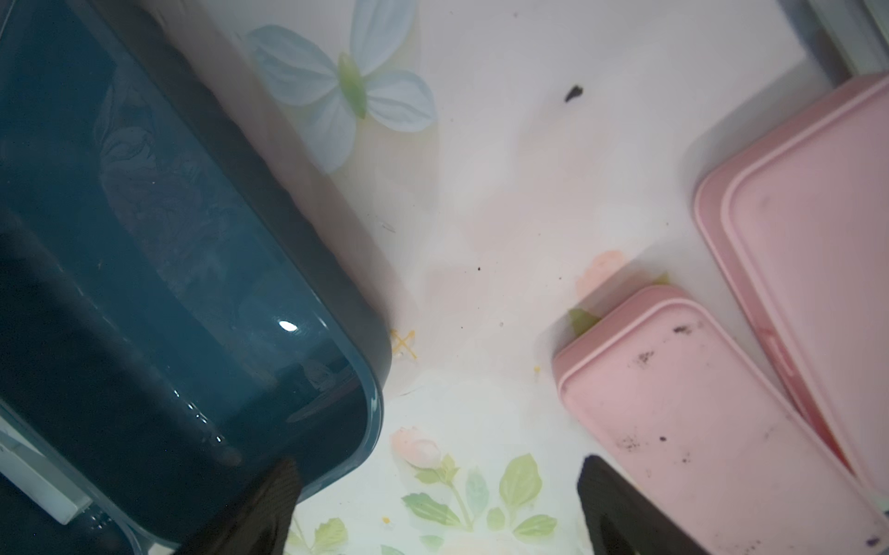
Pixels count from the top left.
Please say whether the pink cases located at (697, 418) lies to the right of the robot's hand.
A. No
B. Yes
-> B.
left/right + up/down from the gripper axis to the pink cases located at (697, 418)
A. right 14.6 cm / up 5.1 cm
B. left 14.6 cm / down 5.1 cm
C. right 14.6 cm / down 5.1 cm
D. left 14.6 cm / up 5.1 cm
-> C.
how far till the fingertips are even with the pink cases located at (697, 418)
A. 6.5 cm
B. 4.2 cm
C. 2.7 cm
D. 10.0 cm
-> A.
